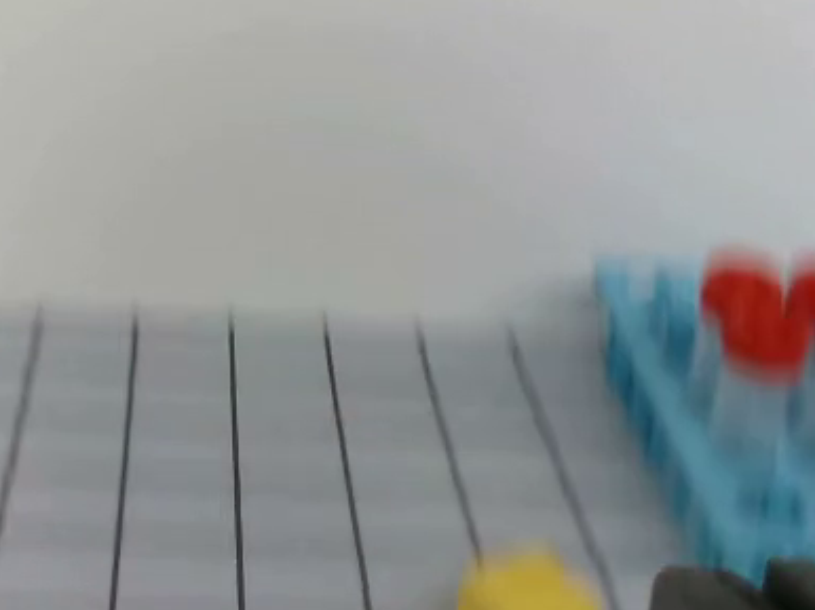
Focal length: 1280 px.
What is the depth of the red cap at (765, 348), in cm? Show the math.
True size ≈ 2.4 cm
Edges: (765, 315), (765, 378)
Size in pixels = 378 − 315 = 63 px
Distance = focal length × true size / size in pixels = 1280 × 2.4 / 63 = 48.8 cm
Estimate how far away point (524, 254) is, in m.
0.680
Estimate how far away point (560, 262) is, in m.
0.683
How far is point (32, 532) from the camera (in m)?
0.541
